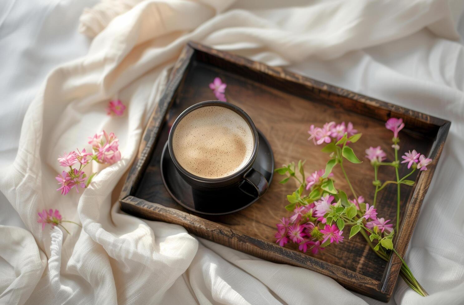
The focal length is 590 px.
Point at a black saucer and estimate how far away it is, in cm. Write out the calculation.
Position in the image: (215, 198)
Opposite edges: (168, 192), (273, 174)
Span in pixels = sqrt((273 - 168)^2 + (192 - 174)^2) = 107 px
Actual span: about 12.7 cm
Depth = focal length * actual span / span in pixels = 590 * 12.7 / 107 = 70.0 cm
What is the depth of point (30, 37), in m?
0.811
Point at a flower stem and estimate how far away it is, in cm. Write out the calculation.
Position in the image: (398, 190)
Opposite edges: (396, 149), (397, 232)
Span in pixels = sqrt((397 - 396)^2 + (232 - 149)^2) = 83 px
Actual span: about 9.9 cm
Depth = focal length * actual span / span in pixels = 590 * 9.9 / 83 = 70.4 cm
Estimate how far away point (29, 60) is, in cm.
80.4
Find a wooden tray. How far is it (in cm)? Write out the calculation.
Position in the image: (289, 144)
Opposite edges: (150, 119), (419, 204)
Span in pixels = sqrt((419 - 150)^2 + (204 - 119)^2) = 282 px
Actual span: about 34.9 cm
Depth = focal length * actual span / span in pixels = 590 * 34.9 / 282 = 73.0 cm
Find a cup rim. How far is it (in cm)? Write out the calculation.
Position in the image: (219, 104)
Opposite edges: (167, 145), (257, 137)
Span in pixels = sqrt((257 - 167)^2 + (145 - 137)^2) = 90 px
Actual span: about 10.2 cm
Depth = focal length * actual span / span in pixels = 590 * 10.2 / 90 = 66.9 cm
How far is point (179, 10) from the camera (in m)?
0.797
